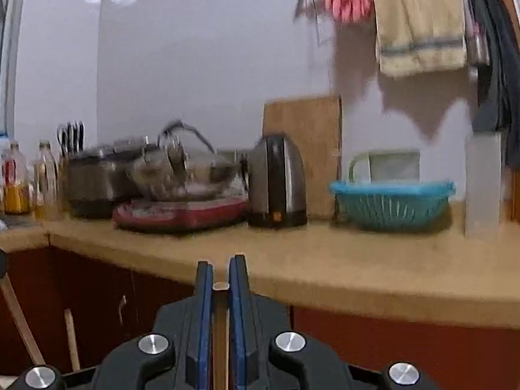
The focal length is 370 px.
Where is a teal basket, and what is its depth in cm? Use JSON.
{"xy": [373, 205], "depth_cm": 73.4}
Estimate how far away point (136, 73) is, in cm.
153.9
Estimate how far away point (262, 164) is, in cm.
86.9
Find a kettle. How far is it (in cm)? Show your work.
Location: (276, 175)
Edges: (248, 180), (305, 180)
Apparent size = 305 - 248 = 57 px
Physical size: about 13.9 cm
Distance from the camera = focal length * physical size / apparent size = 370 * 13.9 / 57 = 90.2 cm
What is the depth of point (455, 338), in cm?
37.4
